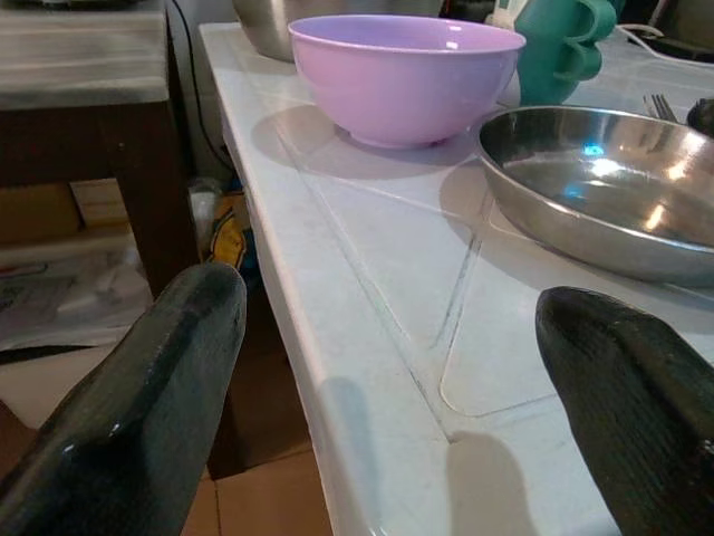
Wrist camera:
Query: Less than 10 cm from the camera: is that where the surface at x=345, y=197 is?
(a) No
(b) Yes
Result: a
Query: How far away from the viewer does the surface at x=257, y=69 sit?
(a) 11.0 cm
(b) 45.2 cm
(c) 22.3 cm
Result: b
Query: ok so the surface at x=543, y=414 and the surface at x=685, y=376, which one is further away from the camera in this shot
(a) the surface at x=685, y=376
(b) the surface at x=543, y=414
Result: b
